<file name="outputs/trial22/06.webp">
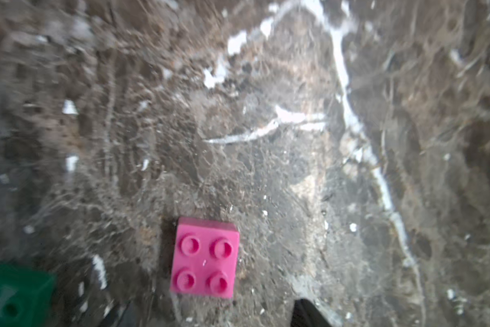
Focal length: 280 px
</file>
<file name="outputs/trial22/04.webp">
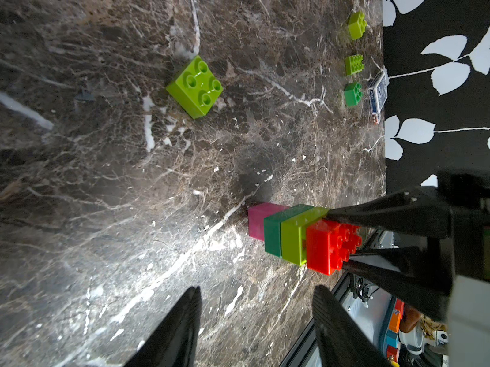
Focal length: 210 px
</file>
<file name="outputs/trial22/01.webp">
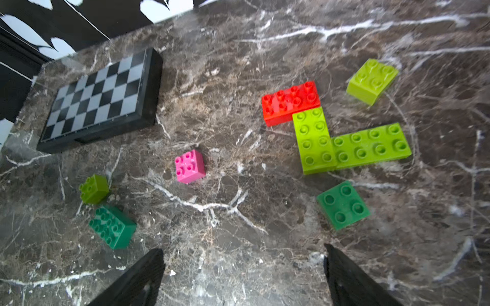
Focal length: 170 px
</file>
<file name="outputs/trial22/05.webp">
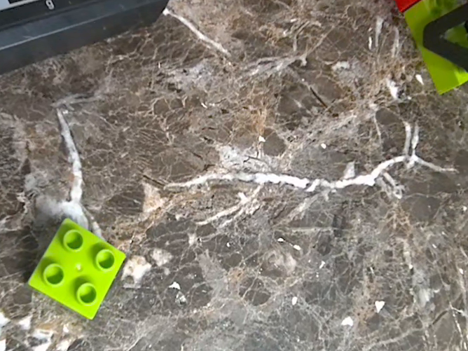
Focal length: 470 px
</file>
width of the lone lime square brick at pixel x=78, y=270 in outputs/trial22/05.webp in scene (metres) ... 0.03
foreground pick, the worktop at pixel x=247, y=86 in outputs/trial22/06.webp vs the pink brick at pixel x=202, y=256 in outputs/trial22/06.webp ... pink brick
